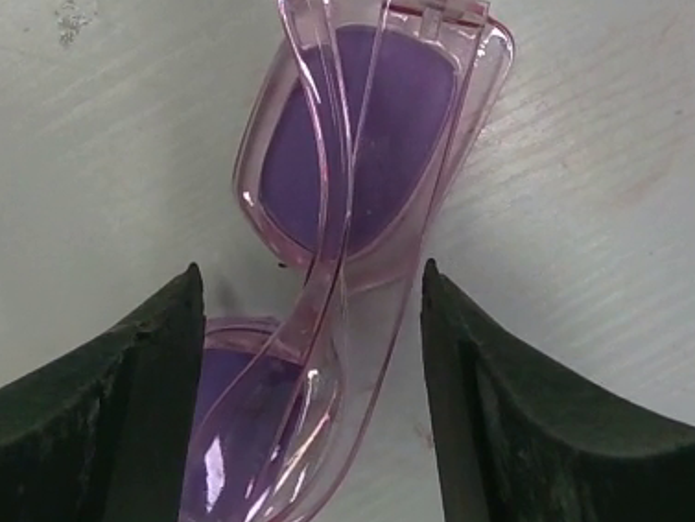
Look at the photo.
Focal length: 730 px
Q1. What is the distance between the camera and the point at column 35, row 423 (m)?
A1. I'd estimate 0.078 m.

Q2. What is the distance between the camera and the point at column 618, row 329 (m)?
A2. I'd estimate 0.171 m.

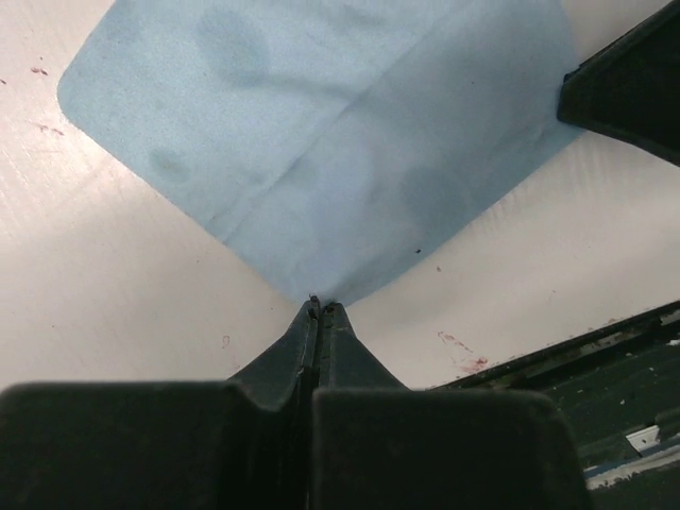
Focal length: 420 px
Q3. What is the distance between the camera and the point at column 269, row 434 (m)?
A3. I'd estimate 0.047 m.

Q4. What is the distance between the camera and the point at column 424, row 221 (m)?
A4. I'd estimate 0.158 m.

